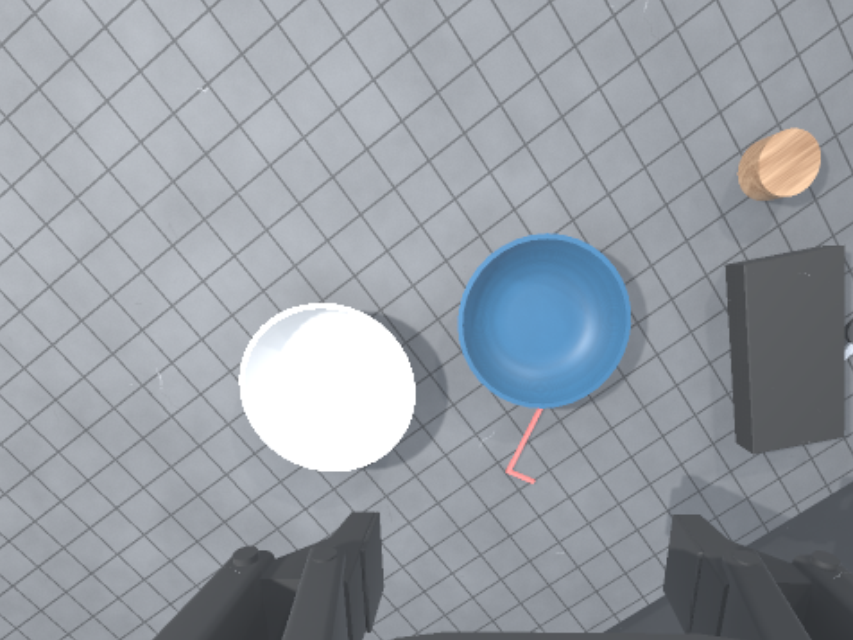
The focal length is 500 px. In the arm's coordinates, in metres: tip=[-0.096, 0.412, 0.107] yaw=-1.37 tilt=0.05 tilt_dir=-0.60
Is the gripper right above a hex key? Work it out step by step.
Hex key: at (518, 450)
Going straight down, the gripper lands at: (488, 371)
Error right in the image ≈ 0.022 m
Error up in the image ≈ -0.059 m
Image right, in the arm's axes = (cos(yaw), sin(yaw)) = (cos(-1.37), sin(-1.37)) = (0.199, -0.980)
Image up, in the arm's axes = (-sin(yaw), cos(yaw)) = (0.980, 0.199)
Move = error right × image right + error up × image up = 0.022 × (0.199, -0.980) + (-0.059) × (0.980, 0.199) = (-0.053, -0.033) m
New position = tip + move = (-0.096, 0.412) + (-0.053, -0.033) = (-0.149, 0.379) m
Length of the move = √((-0.053)² + (-0.033)²) = 0.062 m
Lined up (within 0.02 m)? 0.062 ≥ 0.02, so no
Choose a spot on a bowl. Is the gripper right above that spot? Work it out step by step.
Bowl: at (543, 321)
Going straight down, the gripper lands at: (488, 371)
Error right in the image ≈ 0.036 m
Error up in the image ≈ 0.029 m
Image right, in the arm's axes = (cos(yaw), sin(yaw)) = (cos(-1.37), sin(-1.37)) = (0.199, -0.980)
Image up, in the arm's axes = (-sin(yaw), cos(yaw)) = (0.980, 0.199)
Move = error right × image right + error up × image up = 0.036 × (0.199, -0.980) + 0.029 × (0.980, 0.199) = (0.036, -0.030) m
New position = tip + move = (-0.096, 0.412) + (0.036, -0.030) = (-0.060, 0.382) m
Length of the move = √(0.036² + (-0.030)²) = 0.047 m
Lined up (within 0.02 m)? 0.047 ≥ 0.02, so no
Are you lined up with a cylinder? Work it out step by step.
Cylinder: at (780, 165)
Going straight down, the gripper lands at: (488, 371)
Error right in the image ≈ 0.164 m
Error up in the image ≈ 0.120 m
Image right, in the arm's axes = (cos(yaw), sin(yaw)) = (cos(-1.37), sin(-1.37)) = (0.199, -0.980)
Image up, in the arm's axes = (-sin(yaw), cos(yaw)) = (0.980, 0.199)
Move = error right × image right + error up × image up = 0.164 × (0.199, -0.980) + 0.120 × (0.980, 0.199) = (0.150, -0.137) m
New position = tip + move = (-0.096, 0.412) + (0.150, -0.137) = (0.054, 0.275) m
Length of the move = √(0.150² + (-0.137)²) = 0.203 m
Lined up (within 0.02 m)? 0.203 ≥ 0.02, so no
